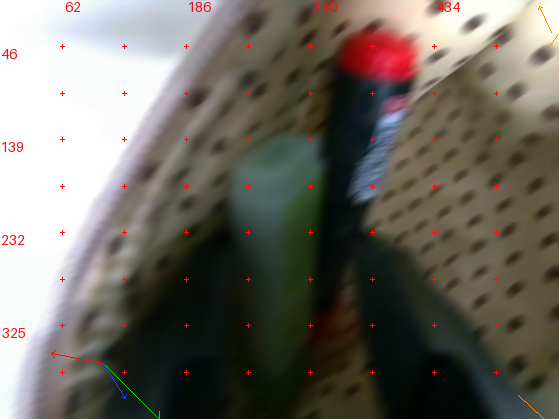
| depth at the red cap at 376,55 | 3 inches |
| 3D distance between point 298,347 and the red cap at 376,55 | 3 inches |
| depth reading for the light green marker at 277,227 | 3 inches |
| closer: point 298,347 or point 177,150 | Point 177,150 |
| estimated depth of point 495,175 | 4 inches |
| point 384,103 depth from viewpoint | 3 inches |
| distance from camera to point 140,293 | 3 inches |
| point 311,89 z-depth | 4 inches |
